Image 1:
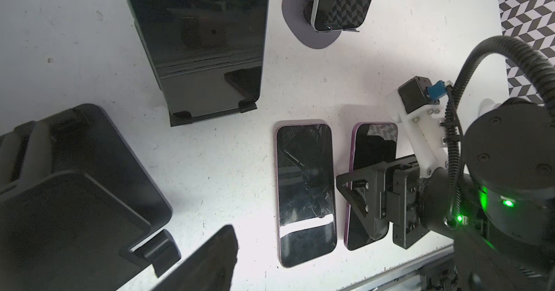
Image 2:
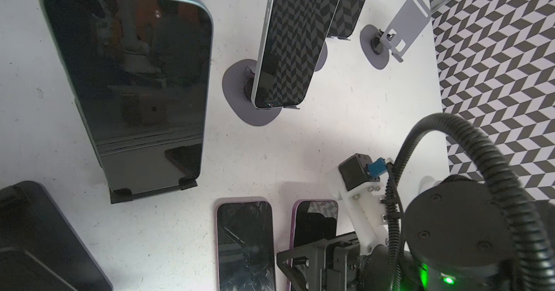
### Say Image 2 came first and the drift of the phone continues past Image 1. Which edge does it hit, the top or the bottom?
The top

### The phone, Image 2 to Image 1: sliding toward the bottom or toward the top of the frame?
Toward the top

